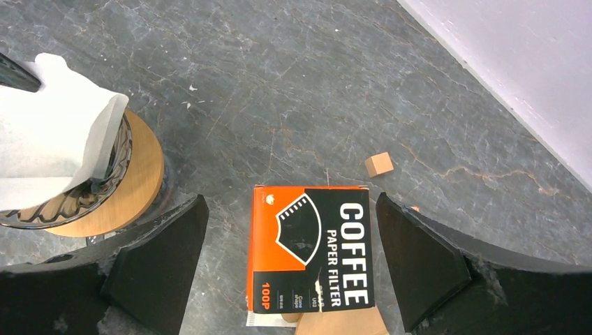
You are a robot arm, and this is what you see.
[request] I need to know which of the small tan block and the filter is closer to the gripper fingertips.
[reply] the filter
